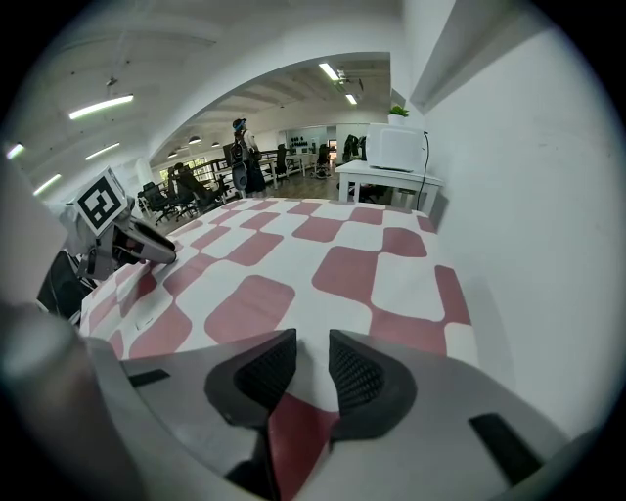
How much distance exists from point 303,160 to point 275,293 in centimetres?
560.8

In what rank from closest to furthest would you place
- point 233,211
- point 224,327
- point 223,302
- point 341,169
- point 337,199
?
1. point 224,327
2. point 223,302
3. point 233,211
4. point 341,169
5. point 337,199

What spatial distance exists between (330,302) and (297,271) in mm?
56

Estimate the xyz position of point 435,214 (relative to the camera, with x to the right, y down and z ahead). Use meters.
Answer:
(0.801, -0.272, 0.774)

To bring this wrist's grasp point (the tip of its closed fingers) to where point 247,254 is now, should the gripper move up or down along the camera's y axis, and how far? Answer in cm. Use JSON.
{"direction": "up", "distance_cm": 5.6}

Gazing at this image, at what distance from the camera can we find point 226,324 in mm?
121

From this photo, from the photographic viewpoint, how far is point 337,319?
0.122m

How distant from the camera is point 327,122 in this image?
411.1 centimetres

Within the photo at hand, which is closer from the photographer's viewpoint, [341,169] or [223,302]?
[223,302]

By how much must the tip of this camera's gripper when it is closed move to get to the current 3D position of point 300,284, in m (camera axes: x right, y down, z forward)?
(-0.005, -0.023, 0.051)

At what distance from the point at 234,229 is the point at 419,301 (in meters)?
0.323

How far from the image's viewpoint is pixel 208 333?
4.43 inches

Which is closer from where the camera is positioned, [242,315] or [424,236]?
[242,315]

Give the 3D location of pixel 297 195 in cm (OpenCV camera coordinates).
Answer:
(-30.4, -130.0, 297.5)

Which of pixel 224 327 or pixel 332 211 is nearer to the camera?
pixel 224 327

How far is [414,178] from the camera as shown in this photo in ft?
2.011

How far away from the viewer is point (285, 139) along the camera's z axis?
177.99 inches

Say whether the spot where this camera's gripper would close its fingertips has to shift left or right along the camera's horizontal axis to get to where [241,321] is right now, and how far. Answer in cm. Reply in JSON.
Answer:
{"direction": "left", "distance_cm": 5.9}

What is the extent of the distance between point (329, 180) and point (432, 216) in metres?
3.844

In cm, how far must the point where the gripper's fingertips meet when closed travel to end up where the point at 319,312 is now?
2.6

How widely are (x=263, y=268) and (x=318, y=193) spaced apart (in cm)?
316.7

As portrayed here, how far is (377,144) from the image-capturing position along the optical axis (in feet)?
2.109

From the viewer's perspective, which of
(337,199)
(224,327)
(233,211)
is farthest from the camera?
(337,199)

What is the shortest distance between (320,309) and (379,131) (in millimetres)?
915

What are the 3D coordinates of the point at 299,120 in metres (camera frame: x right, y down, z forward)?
(-0.436, -4.788, 4.107)

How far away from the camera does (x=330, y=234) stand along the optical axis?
23.5 cm

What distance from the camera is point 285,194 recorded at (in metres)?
3.142
